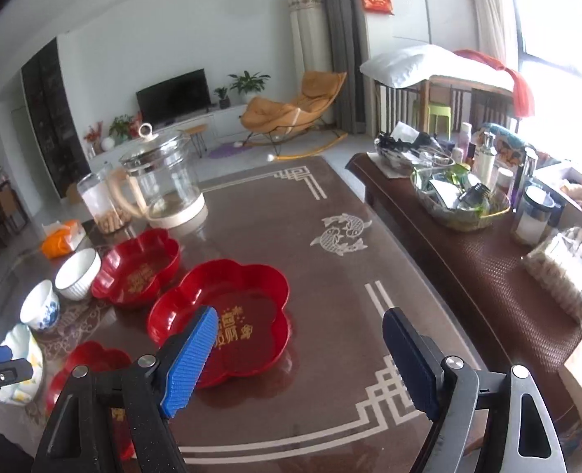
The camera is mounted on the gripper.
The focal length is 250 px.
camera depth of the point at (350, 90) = 208.0 cm.
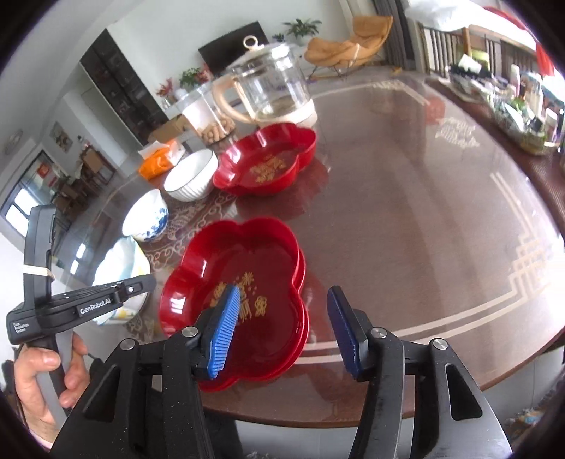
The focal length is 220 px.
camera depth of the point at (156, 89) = 227.9 cm.
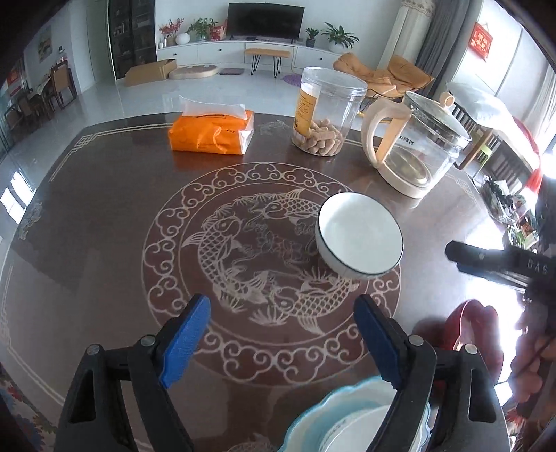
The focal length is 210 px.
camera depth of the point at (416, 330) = 23.8 cm.
